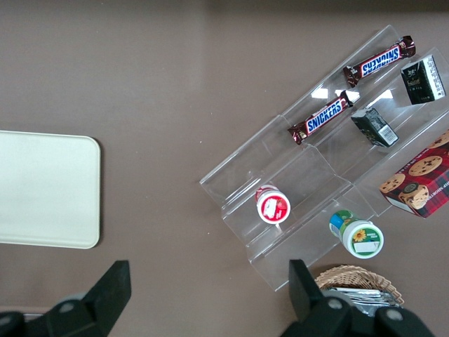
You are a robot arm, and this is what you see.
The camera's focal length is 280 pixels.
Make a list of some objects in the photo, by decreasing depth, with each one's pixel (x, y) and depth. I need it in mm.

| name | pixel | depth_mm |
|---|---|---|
| clear plastic tiered tray | [336, 168] | 598 |
| round wicker basket | [353, 276] | 593 |
| chocolate candy bar | [334, 108] | 511 |
| small black box | [369, 121] | 483 |
| red-labeled white container | [273, 206] | 411 |
| green-labeled white container | [361, 238] | 376 |

